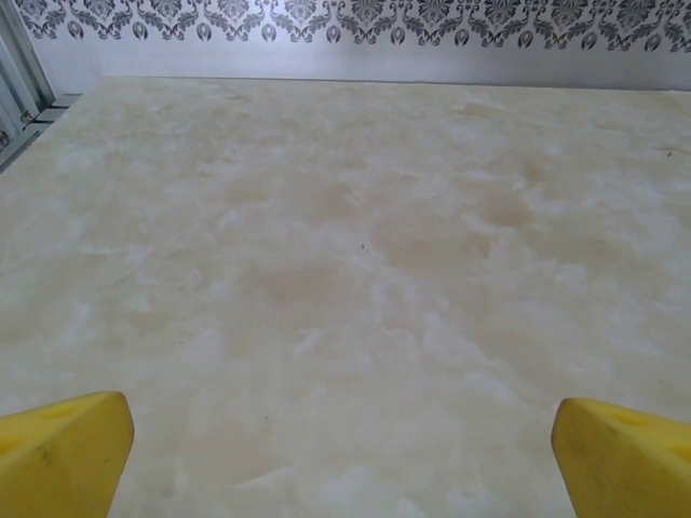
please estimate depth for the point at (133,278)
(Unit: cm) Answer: The camera is 23.2 cm from the point at (133,278).
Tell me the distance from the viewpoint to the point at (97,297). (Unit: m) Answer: It's 0.222 m away.
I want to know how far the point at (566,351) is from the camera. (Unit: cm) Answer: Around 20.2 cm.
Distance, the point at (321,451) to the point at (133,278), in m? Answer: 0.140 m or so.
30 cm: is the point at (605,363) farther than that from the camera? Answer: no
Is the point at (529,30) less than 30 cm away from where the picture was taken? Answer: no
